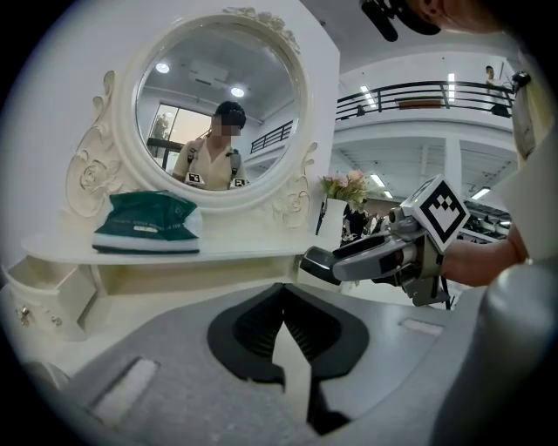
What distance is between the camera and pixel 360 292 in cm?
30.0

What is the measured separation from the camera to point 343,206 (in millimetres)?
469

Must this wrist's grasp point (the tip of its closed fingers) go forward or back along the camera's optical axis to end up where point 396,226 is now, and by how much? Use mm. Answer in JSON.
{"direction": "forward", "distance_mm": 46}

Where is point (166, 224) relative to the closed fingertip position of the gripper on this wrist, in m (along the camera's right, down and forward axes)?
(-0.170, -0.048, 0.042)

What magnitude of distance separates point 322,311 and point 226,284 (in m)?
0.259

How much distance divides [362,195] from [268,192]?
0.362 meters

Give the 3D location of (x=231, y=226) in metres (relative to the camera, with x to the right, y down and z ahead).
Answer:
(-0.125, 0.015, 0.322)

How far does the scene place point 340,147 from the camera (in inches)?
100.98

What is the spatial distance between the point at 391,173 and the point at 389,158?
1.105 m

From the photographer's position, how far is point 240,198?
0.306 metres

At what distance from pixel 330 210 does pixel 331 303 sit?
0.452m

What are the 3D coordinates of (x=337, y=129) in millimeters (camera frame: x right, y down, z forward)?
(1189, -1901, 2303)

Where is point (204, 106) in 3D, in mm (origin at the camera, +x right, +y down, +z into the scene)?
(-1932, -2885, 2434)

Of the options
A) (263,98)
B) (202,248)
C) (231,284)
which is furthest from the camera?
(263,98)

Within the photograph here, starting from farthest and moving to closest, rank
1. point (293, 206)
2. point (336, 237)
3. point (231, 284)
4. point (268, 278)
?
point (336, 237), point (293, 206), point (268, 278), point (231, 284)

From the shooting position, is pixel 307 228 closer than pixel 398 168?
Yes

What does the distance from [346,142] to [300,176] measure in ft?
8.766

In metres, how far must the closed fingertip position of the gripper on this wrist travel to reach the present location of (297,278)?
0.231

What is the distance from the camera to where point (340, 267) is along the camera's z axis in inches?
6.03

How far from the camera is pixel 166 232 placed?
14.8 centimetres

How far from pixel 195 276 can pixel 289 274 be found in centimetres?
23.0

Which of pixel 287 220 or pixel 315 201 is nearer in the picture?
pixel 287 220

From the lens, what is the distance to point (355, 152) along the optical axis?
2.723 meters

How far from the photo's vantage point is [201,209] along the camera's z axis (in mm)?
258

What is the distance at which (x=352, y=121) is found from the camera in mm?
2012

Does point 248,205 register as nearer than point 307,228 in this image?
Yes

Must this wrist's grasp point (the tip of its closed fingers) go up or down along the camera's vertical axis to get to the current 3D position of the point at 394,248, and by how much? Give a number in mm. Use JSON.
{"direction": "up", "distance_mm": 20}
